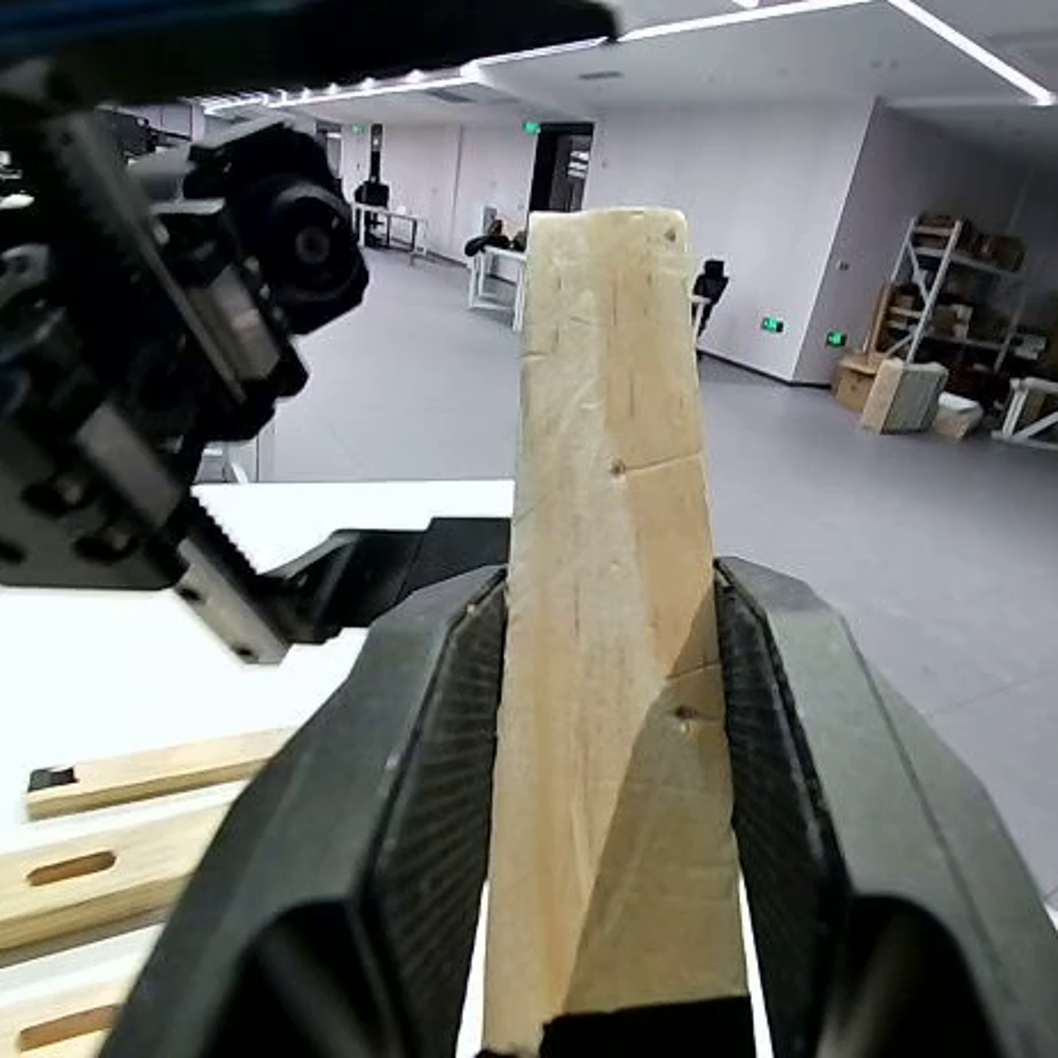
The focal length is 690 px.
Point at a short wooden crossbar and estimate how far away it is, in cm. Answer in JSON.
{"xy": [612, 534], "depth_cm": 10.1}
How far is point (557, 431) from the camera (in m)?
0.108
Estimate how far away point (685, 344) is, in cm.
11.4
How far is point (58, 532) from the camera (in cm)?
10.8
